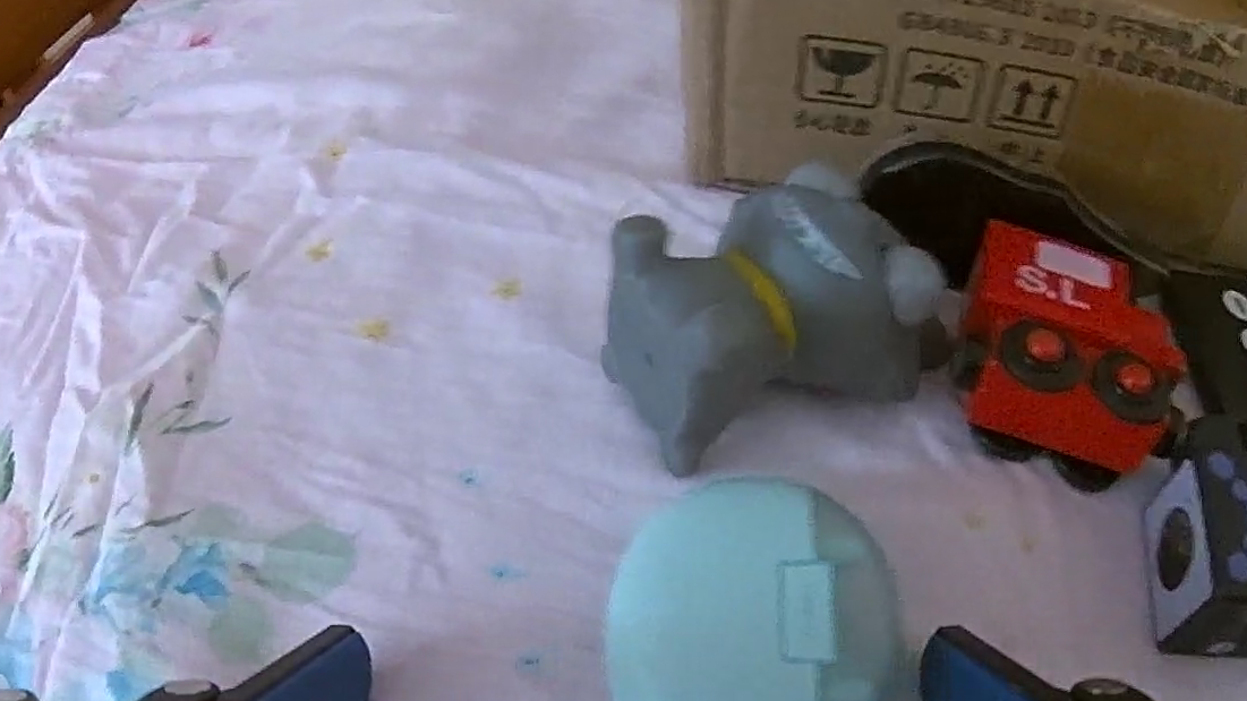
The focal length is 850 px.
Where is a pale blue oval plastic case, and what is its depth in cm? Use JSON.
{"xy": [759, 663], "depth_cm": 12.4}
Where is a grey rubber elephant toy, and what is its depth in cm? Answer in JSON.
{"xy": [816, 295], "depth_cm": 15.7}
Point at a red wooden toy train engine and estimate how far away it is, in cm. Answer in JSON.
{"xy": [1067, 372], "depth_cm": 15.3}
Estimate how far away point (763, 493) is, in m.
0.140
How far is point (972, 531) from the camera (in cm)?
16.3
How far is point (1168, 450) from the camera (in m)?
0.157
